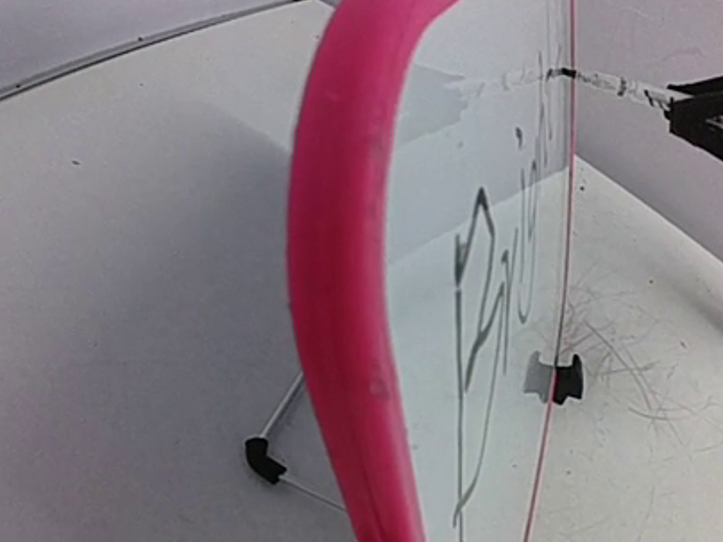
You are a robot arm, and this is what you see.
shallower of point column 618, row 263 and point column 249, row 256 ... point column 249, row 256
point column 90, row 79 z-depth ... 47 cm
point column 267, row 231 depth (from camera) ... 42 cm
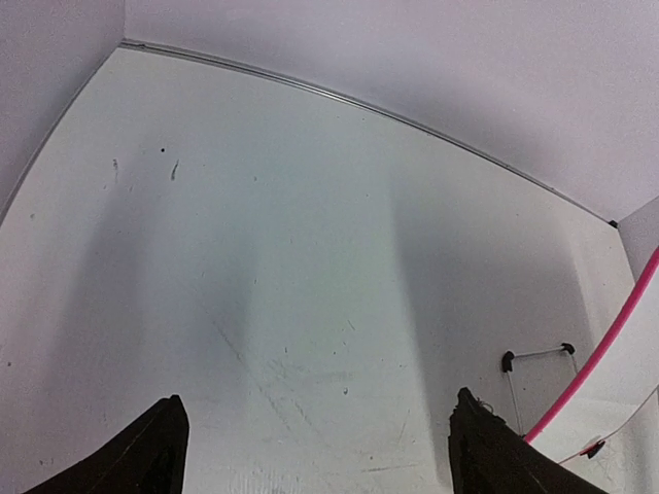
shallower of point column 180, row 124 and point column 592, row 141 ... point column 180, row 124
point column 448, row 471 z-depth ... 27 cm
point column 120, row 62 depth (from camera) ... 37 cm
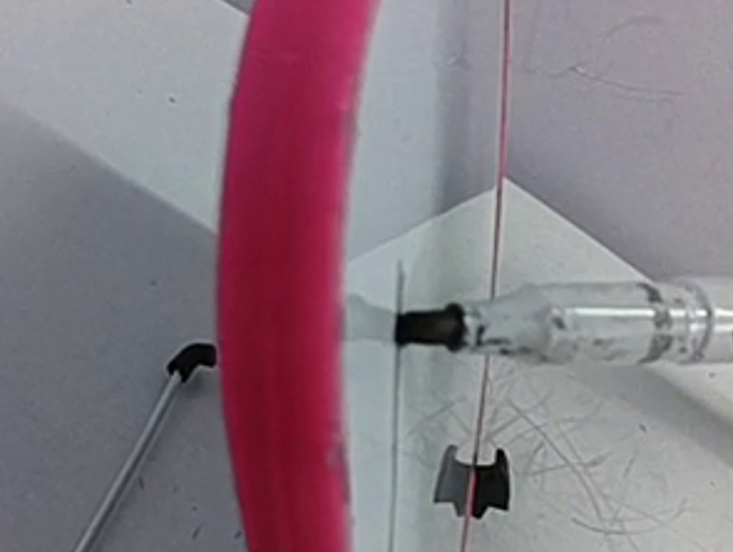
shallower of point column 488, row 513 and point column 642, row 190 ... point column 488, row 513
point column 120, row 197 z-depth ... 46 cm
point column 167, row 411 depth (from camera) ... 36 cm
